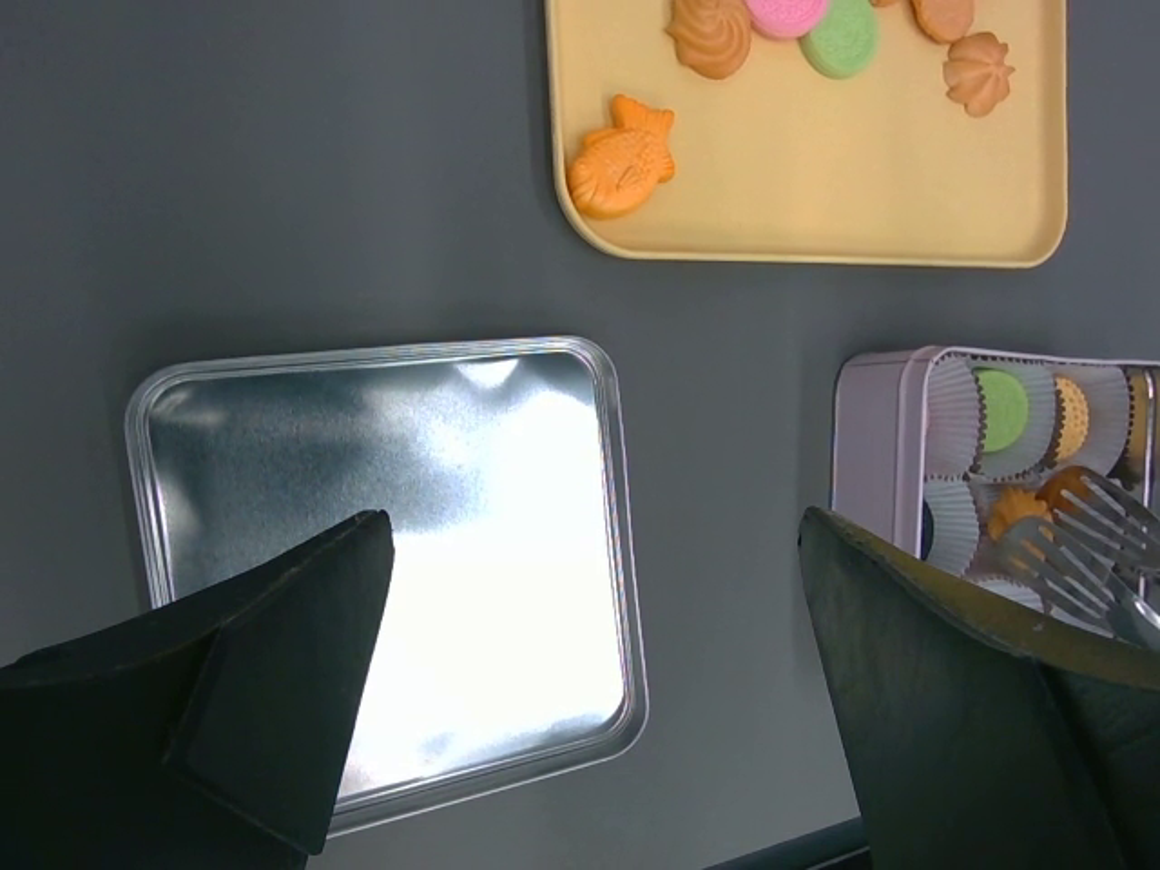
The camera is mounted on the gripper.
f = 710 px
Does the pink cookie at <787, 26> come after or before the image centre in a right-to-left scan?
[A] before [B] after
A

Suppose a pointer is wrongly resting on the green cookie at <840, 46> instead of the fish-shaped orange cookie at <622, 164>. To fix it, should it slide right or left in the picture?
[A] left [B] right
A

Which way should the wrist camera pan, right or left, to bring the green cookie at <840, 46> to the middle of the image?
[A] left [B] right
B

